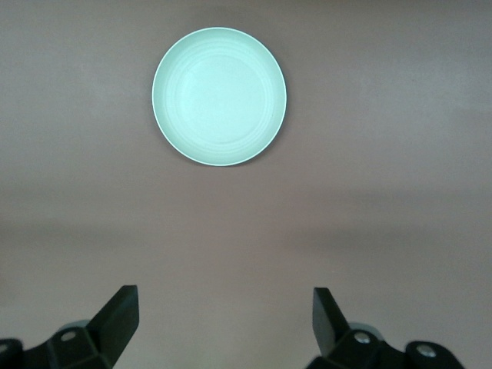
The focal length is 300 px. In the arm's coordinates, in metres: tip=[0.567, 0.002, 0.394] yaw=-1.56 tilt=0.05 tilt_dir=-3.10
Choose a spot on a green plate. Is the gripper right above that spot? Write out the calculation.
Green plate: pixel (221, 96)
Going straight down, the gripper lands at: (239, 182)
Error right in the image ~ -0.030 m
Error up in the image ~ 0.153 m
Image right, in the arm's axes = (cos(yaw), sin(yaw)) = (cos(-1.56), sin(-1.56)) = (0.011, -1.000)
Image up, in the arm's axes = (-sin(yaw), cos(yaw)) = (1.000, 0.011)
Move = error right * image right + error up * image up = -0.030 * (0.011, -1.000) + 0.153 * (1.000, 0.011) = (0.153, 0.032) m
New position = tip + move = (0.567, 0.002) + (0.153, 0.032) = (0.720, 0.034) m
Length of the move = sqrt(0.153**2 + 0.032**2) = 0.156 m
Lined up (within 0.02 m)? 0.156 >= 0.02, so no
